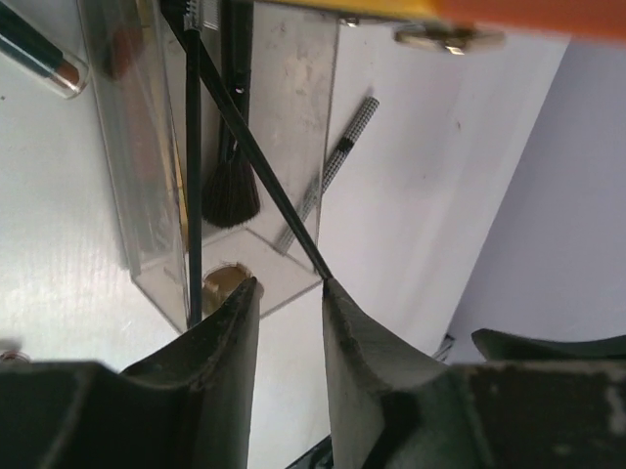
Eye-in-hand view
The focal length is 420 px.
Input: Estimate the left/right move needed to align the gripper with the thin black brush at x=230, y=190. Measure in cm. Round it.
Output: For the thin black brush at x=230, y=190: 3 cm to the left.
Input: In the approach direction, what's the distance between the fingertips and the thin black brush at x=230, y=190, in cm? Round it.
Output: Roughly 8 cm.
